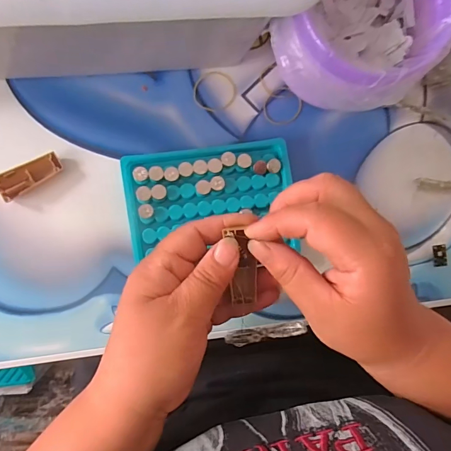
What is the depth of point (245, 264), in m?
0.233
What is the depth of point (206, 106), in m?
0.306
